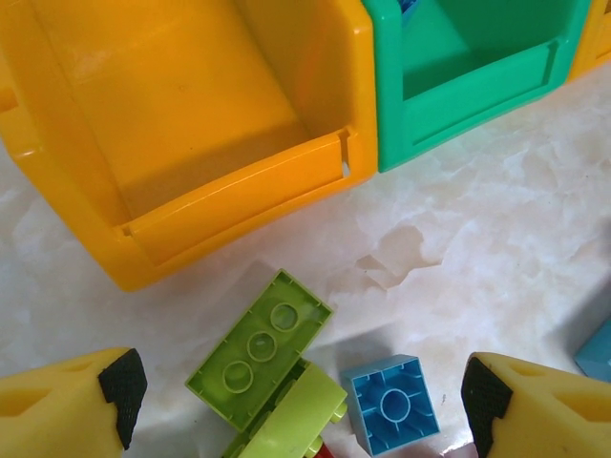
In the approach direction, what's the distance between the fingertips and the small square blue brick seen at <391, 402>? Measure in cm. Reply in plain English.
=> It's 4.4 centimetres.
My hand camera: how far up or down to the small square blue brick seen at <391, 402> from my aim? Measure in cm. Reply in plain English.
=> It's 6.5 centimetres down.
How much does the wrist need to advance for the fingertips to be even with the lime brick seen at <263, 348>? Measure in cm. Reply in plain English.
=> 5.6 centimetres ahead.
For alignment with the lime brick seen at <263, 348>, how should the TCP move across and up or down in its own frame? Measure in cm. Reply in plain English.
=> The gripper should go 1.7 centimetres left and 4.6 centimetres down.
